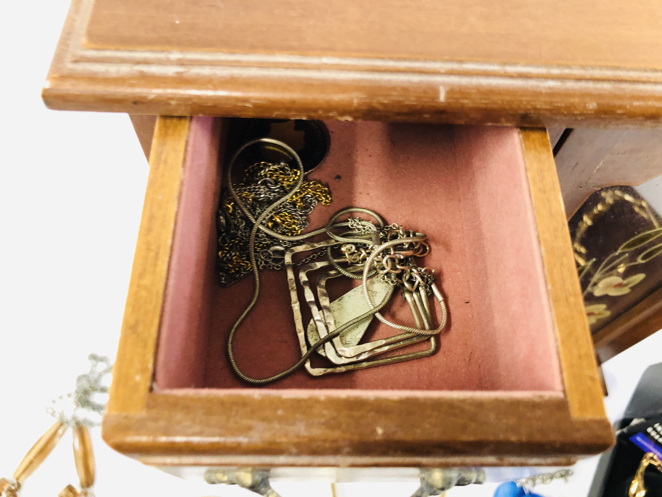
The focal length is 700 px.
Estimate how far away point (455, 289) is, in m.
0.331
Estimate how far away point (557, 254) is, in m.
0.249
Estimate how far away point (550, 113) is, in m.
0.261
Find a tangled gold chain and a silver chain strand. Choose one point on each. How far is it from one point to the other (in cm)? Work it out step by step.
Tangled gold chain: at (281, 220), depth: about 34.3 cm
Silver chain strand: at (363, 227), depth: about 34.0 cm
Offset in the image plane: about 4.1 cm
Depth offset = 34.3 - 34.0 = 0.3 cm
Straight-line distance = sqrt(offset in the image plane^2 + depth offset^2) = sqrt(4.1^2 + 0.3^2) = 4.1 cm
